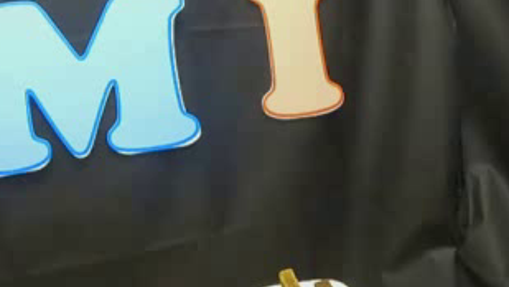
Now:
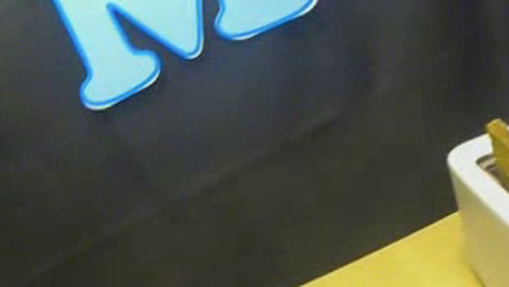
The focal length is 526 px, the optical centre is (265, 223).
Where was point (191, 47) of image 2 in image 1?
[82, 148]
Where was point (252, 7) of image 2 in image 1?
[142, 128]
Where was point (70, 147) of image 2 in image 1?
out of view
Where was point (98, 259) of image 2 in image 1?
out of view
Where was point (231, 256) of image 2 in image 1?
out of view
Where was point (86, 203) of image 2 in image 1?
out of view
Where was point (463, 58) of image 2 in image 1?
[316, 211]
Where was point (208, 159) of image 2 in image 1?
[62, 245]
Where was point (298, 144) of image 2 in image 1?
[143, 253]
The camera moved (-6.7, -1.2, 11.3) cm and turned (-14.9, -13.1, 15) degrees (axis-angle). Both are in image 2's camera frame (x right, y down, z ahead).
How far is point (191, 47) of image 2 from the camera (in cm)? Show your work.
In image 1: (82, 148)
Lens distortion: too large to triangulate
Depth by eye ≈ 71.0 cm
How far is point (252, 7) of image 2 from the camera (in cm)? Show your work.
In image 1: (142, 128)
Lens distortion: too large to triangulate
Depth by eye ≈ 71.3 cm
